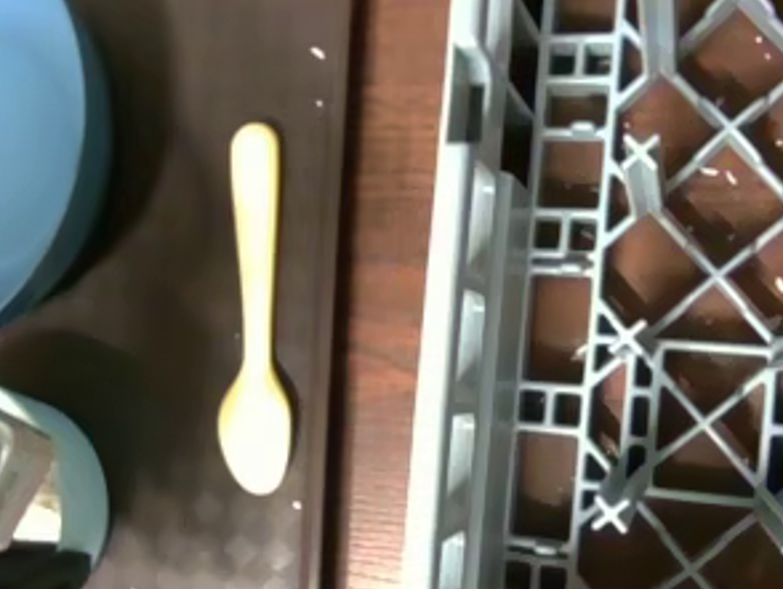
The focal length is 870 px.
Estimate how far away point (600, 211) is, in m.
0.327
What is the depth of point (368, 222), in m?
0.370
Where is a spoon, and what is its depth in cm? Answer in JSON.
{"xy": [254, 422], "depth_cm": 37.5}
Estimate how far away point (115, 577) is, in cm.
40.2
